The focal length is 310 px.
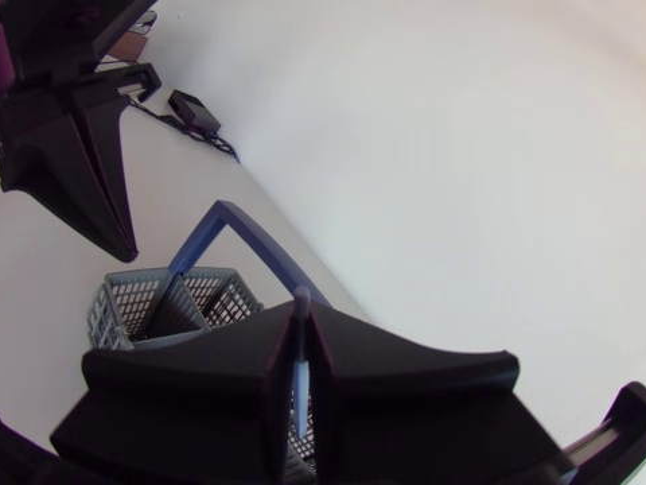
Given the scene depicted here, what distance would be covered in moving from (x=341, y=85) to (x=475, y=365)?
0.860 m

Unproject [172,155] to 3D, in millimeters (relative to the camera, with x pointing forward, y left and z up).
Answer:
(675, 373, 214)

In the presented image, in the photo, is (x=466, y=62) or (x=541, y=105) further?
(x=466, y=62)

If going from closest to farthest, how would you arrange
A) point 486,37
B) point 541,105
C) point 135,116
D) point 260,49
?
point 541,105
point 486,37
point 135,116
point 260,49

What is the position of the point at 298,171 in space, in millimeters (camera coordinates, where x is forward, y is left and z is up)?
(839, 69, 197)

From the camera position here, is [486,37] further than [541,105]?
Yes

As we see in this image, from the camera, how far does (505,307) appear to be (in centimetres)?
57.3

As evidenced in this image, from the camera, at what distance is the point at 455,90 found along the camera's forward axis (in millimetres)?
619

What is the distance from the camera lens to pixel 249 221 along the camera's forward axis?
215 mm

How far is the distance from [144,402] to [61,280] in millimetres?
346

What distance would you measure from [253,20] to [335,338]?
1289 mm

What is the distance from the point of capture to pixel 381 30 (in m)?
0.704

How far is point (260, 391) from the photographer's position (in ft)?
0.132

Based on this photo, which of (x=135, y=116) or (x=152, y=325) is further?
(x=135, y=116)

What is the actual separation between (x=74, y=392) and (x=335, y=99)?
2.773 feet

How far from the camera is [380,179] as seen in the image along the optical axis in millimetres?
722

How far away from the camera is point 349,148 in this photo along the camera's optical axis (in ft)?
2.500

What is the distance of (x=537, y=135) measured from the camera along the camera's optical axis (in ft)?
1.730

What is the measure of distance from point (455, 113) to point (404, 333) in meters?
0.529

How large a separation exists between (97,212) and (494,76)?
0.783 meters

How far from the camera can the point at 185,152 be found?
2.410 ft

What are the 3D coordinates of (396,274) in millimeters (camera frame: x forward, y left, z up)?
(701, -172, -75)

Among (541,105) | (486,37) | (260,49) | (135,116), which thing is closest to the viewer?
(541,105)
